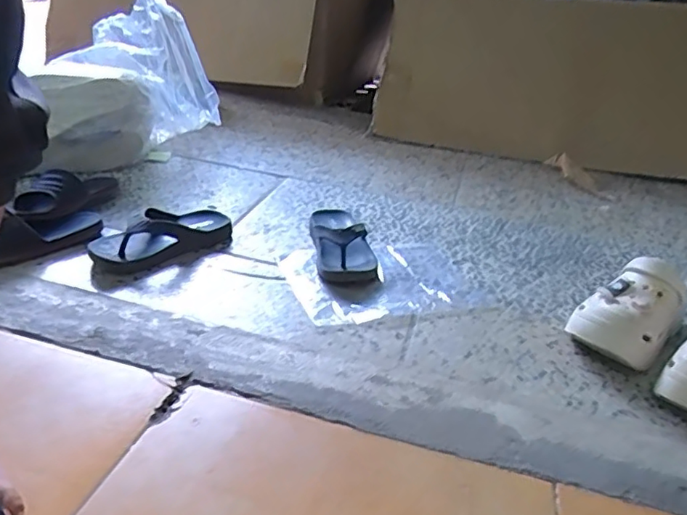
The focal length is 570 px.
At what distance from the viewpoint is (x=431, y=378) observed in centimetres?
71.3

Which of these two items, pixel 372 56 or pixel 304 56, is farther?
pixel 372 56

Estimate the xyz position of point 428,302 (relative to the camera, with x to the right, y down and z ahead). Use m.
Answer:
(0.128, 0.068, 0.865)

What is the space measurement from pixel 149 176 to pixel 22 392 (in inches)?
26.91

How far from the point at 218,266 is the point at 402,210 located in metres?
0.439

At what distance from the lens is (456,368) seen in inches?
28.97

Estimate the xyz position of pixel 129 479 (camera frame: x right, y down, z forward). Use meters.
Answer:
(-0.192, 0.199, 0.512)

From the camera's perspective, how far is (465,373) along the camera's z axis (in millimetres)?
731

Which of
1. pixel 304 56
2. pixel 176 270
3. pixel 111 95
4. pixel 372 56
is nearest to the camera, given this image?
pixel 176 270

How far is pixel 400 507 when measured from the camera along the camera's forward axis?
0.510 meters

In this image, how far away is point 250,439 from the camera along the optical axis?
0.570m

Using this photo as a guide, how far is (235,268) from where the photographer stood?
90.2cm

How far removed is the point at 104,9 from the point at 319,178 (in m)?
1.174

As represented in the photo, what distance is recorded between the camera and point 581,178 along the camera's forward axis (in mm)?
1506

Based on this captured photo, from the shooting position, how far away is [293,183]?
4.064 ft

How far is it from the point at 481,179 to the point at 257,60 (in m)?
0.815

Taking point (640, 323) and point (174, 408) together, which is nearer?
point (174, 408)

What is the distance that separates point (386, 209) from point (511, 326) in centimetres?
41.7

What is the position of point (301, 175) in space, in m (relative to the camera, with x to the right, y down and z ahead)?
(-0.094, -0.186, 1.285)

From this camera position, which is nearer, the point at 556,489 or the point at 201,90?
the point at 556,489

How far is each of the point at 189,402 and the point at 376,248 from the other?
0.487 meters

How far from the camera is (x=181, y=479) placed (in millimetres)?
516

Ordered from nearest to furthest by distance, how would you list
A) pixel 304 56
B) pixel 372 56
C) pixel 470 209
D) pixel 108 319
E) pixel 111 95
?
pixel 108 319, pixel 111 95, pixel 470 209, pixel 304 56, pixel 372 56
